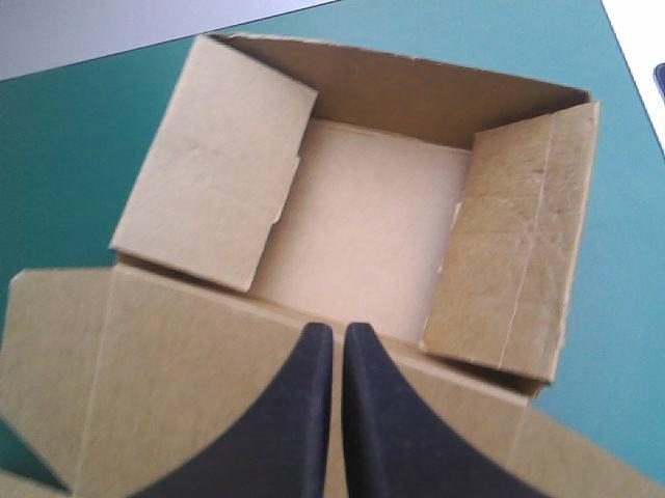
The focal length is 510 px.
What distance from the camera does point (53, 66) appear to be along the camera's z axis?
1.755ft

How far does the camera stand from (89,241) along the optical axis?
47.3cm

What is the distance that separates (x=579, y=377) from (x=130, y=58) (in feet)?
1.606

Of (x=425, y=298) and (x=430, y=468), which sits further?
(x=425, y=298)

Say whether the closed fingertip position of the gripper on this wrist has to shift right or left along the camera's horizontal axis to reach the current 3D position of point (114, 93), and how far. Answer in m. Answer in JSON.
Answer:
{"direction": "left", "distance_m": 0.215}

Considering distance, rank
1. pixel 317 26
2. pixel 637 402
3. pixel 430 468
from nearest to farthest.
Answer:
pixel 430 468
pixel 637 402
pixel 317 26

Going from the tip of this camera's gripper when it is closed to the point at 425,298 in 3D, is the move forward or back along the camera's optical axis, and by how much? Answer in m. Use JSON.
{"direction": "forward", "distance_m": 0.275}

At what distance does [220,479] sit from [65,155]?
0.513 m

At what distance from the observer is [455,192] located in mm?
422

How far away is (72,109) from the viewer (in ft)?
1.688

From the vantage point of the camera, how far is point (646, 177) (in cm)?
40.1

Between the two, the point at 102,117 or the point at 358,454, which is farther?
the point at 102,117

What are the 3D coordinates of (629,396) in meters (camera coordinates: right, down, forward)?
(0.207, 0.120, 0.360)

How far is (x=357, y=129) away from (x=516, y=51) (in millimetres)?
154

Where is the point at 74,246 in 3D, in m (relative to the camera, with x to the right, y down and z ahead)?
(-0.236, 0.020, 0.475)

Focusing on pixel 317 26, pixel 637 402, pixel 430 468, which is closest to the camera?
pixel 430 468

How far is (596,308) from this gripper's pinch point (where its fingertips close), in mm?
322

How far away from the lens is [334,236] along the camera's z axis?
16.73 inches

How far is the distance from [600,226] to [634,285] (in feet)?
0.161

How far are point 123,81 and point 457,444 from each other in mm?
522

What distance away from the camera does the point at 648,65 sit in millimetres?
437

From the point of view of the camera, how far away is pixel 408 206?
430 millimetres

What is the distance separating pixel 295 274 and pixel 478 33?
0.270 metres

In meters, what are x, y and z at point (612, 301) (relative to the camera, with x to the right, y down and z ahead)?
(0.205, 0.056, 0.379)

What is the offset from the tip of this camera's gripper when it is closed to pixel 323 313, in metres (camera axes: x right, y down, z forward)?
(-0.008, 0.039, 0.285)

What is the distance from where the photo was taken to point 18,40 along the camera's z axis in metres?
0.549

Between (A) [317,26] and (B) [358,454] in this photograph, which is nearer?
(B) [358,454]
